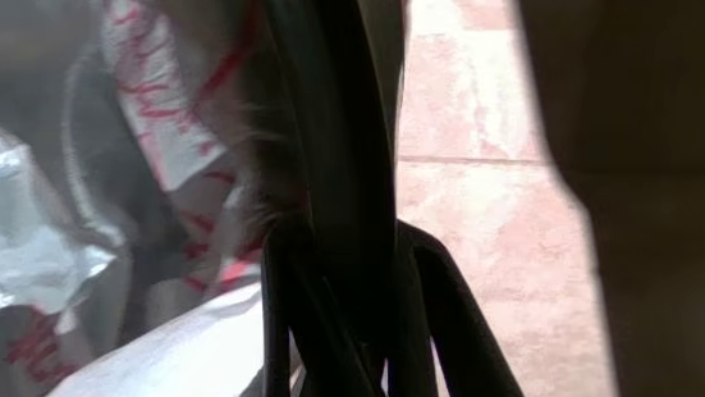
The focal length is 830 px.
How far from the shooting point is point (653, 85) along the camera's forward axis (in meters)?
0.429

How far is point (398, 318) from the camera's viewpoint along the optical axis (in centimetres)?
10.4

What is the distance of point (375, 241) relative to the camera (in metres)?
0.107

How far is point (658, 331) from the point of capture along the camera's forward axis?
1.716ft

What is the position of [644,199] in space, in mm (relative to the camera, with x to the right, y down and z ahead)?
(160, 1, 468)

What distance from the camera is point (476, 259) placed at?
1.651ft

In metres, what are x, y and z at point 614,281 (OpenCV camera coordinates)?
(0.157, 0.051, 0.504)

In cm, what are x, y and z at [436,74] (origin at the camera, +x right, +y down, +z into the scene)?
(4.2, -6.2, 43.4)

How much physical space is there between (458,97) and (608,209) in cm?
11.1

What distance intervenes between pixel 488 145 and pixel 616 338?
0.169 metres

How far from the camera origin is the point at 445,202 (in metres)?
0.480

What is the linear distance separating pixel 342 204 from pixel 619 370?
489mm

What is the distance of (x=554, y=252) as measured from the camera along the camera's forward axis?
49.5 centimetres

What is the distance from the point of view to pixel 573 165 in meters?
0.459

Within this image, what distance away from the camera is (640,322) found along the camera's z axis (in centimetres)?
52.0

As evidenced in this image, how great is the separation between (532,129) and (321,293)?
0.359 m
